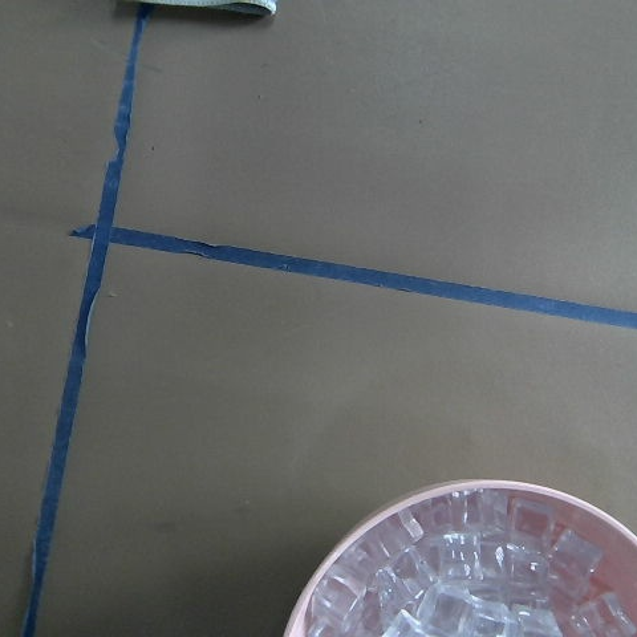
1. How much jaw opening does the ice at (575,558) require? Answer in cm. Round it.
Approx. 2 cm
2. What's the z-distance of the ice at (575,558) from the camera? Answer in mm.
Approx. 332 mm
